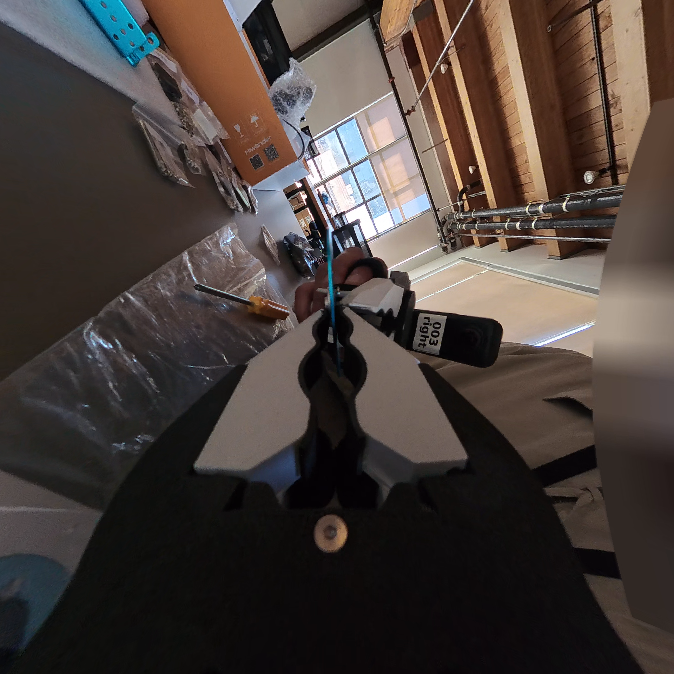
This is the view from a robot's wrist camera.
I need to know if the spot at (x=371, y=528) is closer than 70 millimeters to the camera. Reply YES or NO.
YES
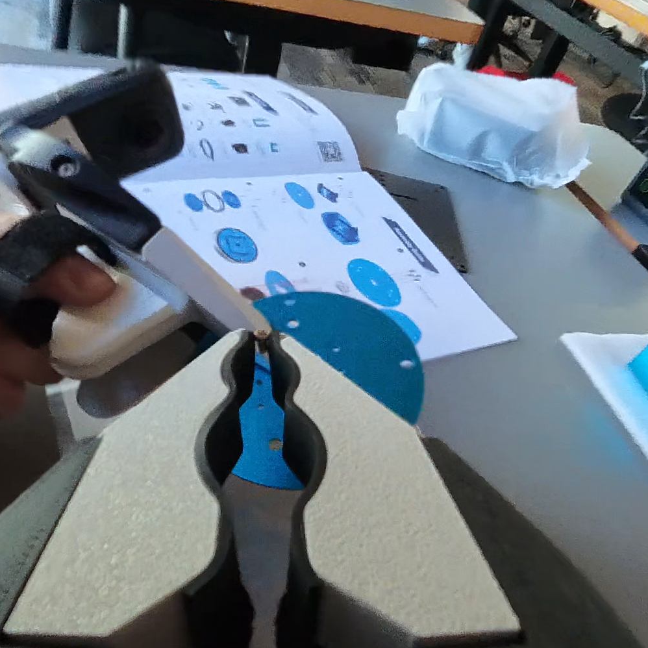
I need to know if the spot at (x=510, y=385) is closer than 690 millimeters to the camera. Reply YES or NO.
YES
